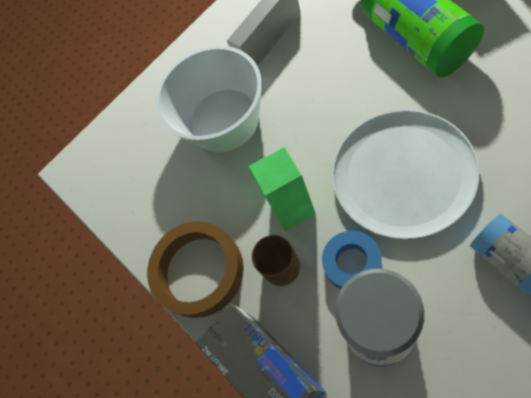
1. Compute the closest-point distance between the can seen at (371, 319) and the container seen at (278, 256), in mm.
66
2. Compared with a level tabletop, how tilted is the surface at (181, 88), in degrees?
74
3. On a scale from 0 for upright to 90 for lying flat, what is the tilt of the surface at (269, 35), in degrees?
0
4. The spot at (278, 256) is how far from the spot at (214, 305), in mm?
84
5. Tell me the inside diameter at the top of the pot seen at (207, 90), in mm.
116
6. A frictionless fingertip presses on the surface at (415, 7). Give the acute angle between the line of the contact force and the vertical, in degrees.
21
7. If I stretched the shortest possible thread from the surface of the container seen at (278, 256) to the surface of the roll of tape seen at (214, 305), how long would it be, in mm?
21
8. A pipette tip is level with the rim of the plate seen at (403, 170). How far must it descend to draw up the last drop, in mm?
10
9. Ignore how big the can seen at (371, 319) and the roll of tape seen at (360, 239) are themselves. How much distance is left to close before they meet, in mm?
11
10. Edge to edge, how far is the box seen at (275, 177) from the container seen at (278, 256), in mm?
20
